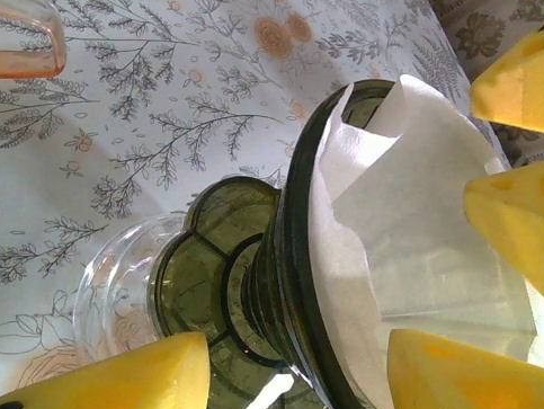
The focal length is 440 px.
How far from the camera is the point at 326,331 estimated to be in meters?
0.089

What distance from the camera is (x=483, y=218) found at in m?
0.127

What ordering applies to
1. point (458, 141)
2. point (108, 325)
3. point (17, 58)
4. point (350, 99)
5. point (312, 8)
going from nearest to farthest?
point (350, 99) → point (458, 141) → point (17, 58) → point (108, 325) → point (312, 8)

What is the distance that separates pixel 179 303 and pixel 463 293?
93 mm

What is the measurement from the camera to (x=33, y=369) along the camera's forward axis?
7.90 inches

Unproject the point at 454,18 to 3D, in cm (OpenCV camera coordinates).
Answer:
(27.4, -27.9, 63.5)

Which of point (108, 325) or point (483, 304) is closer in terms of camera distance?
point (483, 304)

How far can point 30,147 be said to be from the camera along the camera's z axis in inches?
8.85

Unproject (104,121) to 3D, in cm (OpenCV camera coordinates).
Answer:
(-9.6, -4.8, 25.3)

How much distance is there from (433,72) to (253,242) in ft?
1.511

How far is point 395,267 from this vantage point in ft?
0.486

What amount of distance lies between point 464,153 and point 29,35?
23.1 centimetres

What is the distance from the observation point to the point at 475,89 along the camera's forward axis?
0.567ft

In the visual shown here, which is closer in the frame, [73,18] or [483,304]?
[483,304]

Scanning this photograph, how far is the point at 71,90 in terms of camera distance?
0.805ft

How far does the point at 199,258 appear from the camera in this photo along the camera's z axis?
0.504ft

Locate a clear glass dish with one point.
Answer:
(112,279)
